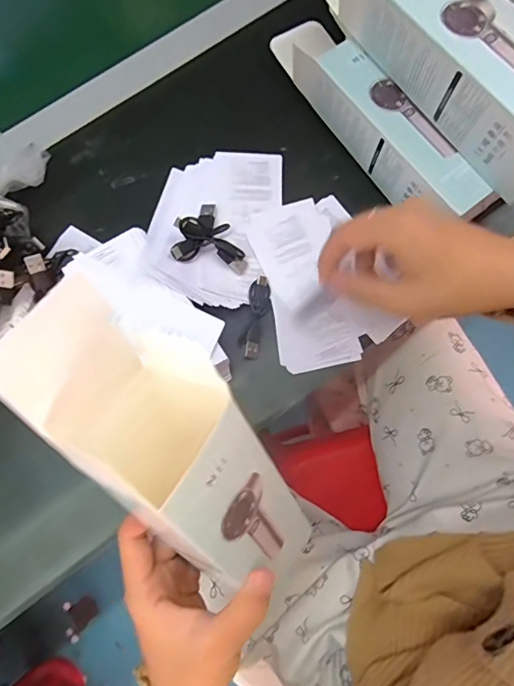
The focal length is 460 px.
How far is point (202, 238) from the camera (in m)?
0.351
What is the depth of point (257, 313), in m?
0.352
